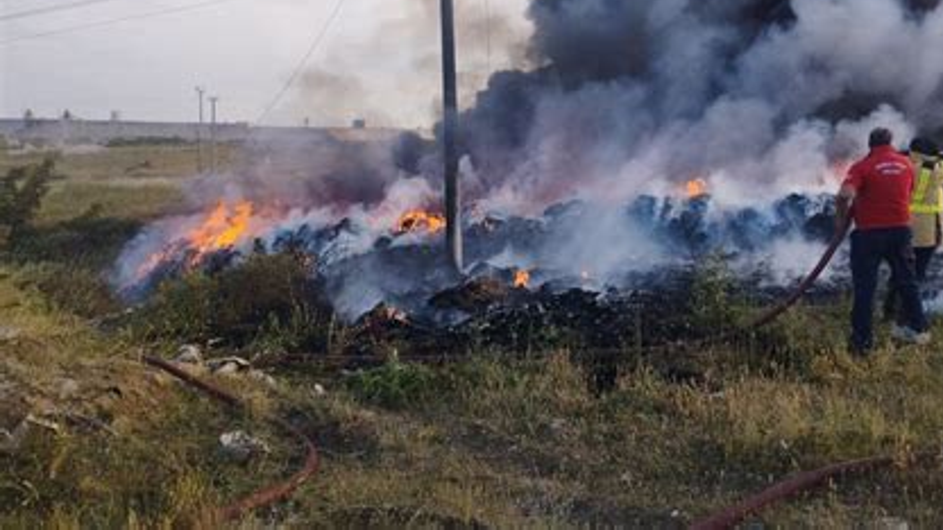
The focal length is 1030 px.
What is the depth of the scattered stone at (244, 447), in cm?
694.9
